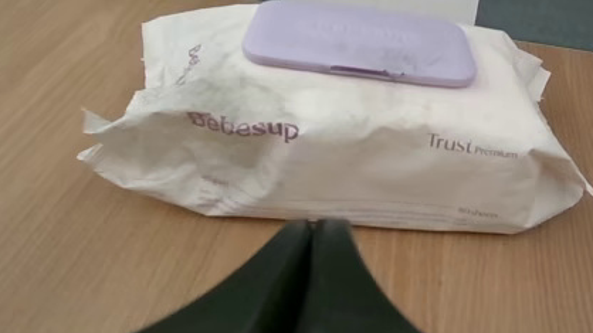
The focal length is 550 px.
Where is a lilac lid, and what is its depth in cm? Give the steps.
Pixel: (359, 44)
Edge pixels: (248, 28), (473, 57)
Apparent size = sqrt((473 - 248)^2 + (57 - 28)^2) = 227 px
Real size ≈ 11.0 cm
Distance = focal length * real size / apparent size = 550 * 11.0 / 227 = 26.7 cm
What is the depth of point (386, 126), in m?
0.24
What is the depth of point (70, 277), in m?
0.23
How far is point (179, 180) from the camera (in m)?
0.26
